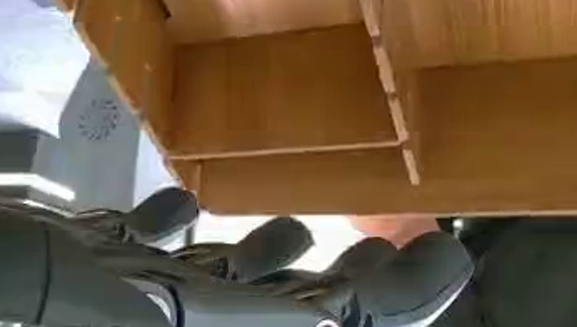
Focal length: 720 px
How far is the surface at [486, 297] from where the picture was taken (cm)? 88.4 centimetres from the camera.
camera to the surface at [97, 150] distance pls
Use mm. It's 1380 millimetres away.
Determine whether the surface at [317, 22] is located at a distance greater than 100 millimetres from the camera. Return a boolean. True
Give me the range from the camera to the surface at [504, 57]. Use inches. 11.1 inches.
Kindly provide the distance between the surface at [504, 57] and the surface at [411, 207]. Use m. It comes to 0.070 metres.
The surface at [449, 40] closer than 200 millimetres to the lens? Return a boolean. False
